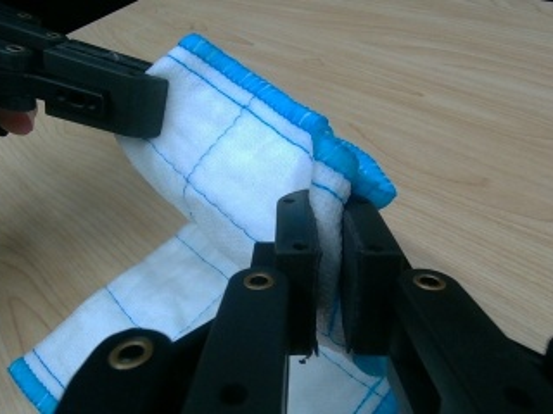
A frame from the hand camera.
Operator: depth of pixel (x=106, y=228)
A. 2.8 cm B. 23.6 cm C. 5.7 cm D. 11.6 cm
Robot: B
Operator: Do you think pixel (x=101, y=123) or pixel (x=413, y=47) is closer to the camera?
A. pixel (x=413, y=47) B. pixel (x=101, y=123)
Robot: B
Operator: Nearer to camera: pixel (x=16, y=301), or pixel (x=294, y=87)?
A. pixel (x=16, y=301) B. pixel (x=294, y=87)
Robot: A
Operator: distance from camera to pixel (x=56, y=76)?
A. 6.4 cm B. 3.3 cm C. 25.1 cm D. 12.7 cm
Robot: D
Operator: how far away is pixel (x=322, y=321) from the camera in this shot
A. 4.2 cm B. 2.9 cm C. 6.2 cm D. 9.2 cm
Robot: D
